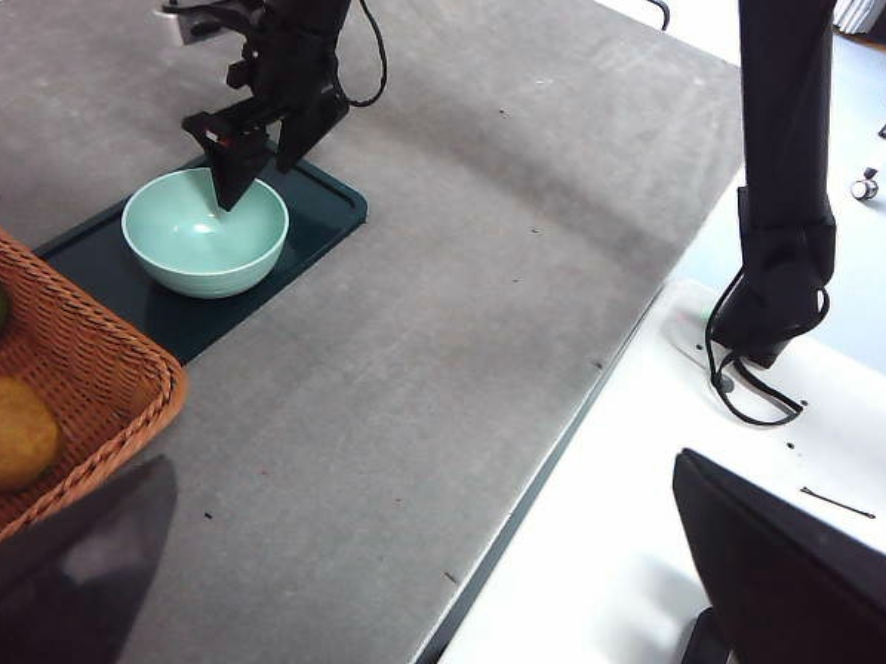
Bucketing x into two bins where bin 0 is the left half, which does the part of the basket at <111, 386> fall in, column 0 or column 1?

Column 0

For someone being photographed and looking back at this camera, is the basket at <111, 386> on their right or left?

Right

